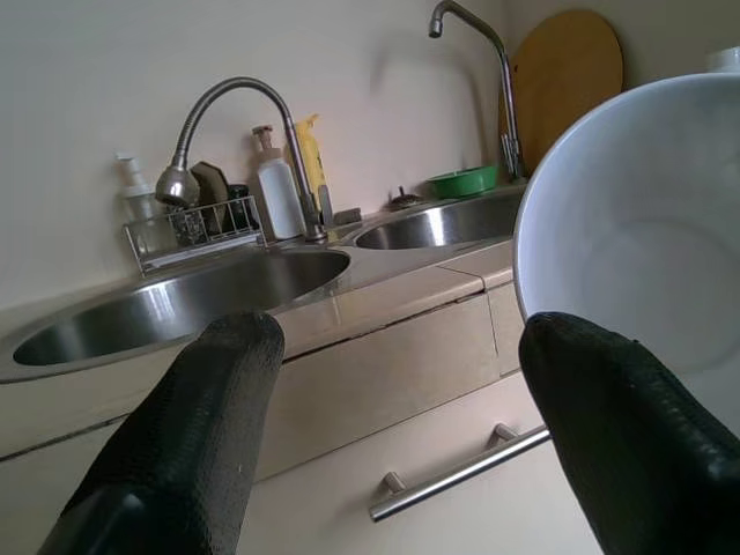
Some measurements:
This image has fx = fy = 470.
farther from camera: pixel (x=426, y=457) than pixel (x=202, y=451)?
Answer:
Yep.
farther from camera: pixel (x=50, y=456) than pixel (x=160, y=295)?
Answer:
Nope.
farther from camera: pixel (x=228, y=355) than pixel (x=105, y=160)?
Answer:
Nope.
Does pixel (x=123, y=168) lie beyond 0.35m of the camera?
Answer:
Yep.
Measure how far pixel (x=160, y=295) and pixel (x=228, y=355) are from each other. No need to be exact. Reply in plain English.
Answer:
The straight-line distance between pixel (x=160, y=295) and pixel (x=228, y=355) is 0.68m.
Based on this photo, what's the distance between pixel (x=50, y=456) and pixel (x=202, y=451)? No need to be exact. Reply in plain English.
Answer:
Between pixel (x=50, y=456) and pixel (x=202, y=451), the distance is 0.25m.
